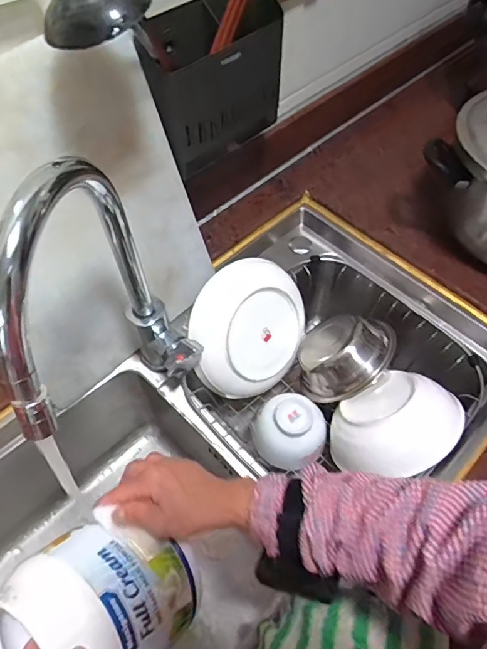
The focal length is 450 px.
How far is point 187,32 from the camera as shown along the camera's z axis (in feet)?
1.773

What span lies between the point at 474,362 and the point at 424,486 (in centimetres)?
33.2

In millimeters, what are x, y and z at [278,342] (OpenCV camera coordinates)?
(52, 27, 667)

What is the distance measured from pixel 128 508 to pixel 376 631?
0.837 feet

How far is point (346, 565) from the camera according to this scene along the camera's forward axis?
351mm

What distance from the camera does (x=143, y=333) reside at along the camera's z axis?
551 millimetres

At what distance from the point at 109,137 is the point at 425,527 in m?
0.460

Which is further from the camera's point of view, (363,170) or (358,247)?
(363,170)

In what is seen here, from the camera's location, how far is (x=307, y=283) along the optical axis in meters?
0.723

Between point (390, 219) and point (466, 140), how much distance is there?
17.9 cm

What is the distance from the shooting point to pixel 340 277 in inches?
28.48

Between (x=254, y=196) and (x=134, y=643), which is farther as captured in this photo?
(x=254, y=196)

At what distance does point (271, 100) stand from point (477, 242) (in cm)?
35.0

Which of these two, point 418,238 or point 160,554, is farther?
point 418,238

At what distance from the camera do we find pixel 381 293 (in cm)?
69.0

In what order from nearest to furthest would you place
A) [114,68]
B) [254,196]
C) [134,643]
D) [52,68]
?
[134,643] → [52,68] → [114,68] → [254,196]

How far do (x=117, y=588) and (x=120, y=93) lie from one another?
0.459 metres

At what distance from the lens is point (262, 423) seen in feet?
2.115

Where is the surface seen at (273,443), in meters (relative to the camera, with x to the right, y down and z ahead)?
(0.042, 0.164, 0.627)

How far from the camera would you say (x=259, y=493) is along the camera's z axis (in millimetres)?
383

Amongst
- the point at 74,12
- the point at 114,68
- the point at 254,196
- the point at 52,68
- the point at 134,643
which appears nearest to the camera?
the point at 74,12

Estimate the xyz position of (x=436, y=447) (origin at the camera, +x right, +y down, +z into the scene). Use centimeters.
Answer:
(23.1, 14.7, 53.9)

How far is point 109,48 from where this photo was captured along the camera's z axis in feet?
1.408
